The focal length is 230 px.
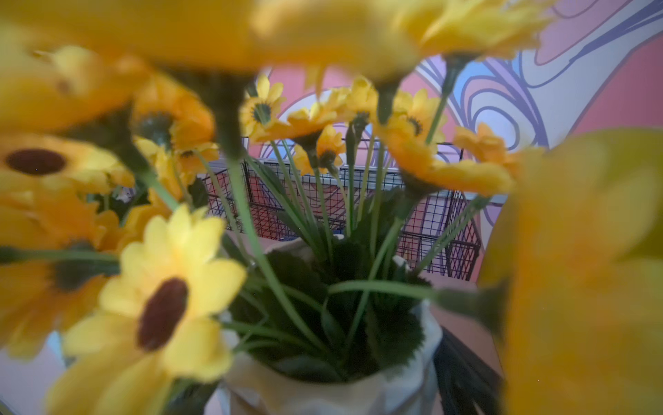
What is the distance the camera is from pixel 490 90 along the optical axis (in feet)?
1.058

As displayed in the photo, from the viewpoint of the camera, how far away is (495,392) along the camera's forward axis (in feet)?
0.197

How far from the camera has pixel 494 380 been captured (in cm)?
6.3

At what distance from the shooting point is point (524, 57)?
0.308 meters

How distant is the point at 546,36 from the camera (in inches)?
11.81

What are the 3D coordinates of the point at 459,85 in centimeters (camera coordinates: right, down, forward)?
(19.7, -16.1, 33.1)

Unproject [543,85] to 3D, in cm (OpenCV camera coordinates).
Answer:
(29.2, -14.8, 30.4)

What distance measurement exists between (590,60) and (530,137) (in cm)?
9.5

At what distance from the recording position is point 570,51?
0.293 meters

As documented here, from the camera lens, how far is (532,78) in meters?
0.306

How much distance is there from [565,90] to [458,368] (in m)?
0.397

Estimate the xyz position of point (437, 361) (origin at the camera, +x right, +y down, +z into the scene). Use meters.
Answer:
(0.040, 0.050, 0.081)

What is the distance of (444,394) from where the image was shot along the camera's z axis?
7.7 cm

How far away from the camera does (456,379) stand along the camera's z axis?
7.3cm

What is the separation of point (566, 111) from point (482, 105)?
0.095 meters
